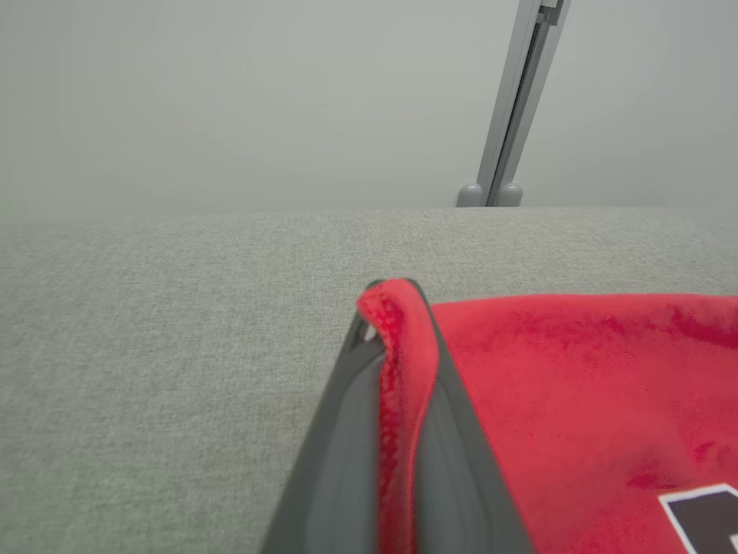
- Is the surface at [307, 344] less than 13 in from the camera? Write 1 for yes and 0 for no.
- 1
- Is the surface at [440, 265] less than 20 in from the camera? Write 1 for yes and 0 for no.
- 1
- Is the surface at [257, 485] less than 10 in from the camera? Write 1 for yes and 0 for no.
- 1
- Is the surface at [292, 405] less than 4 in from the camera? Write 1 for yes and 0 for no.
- 0
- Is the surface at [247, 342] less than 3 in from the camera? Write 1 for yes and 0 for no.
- 0
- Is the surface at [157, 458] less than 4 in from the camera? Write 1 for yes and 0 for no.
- 0
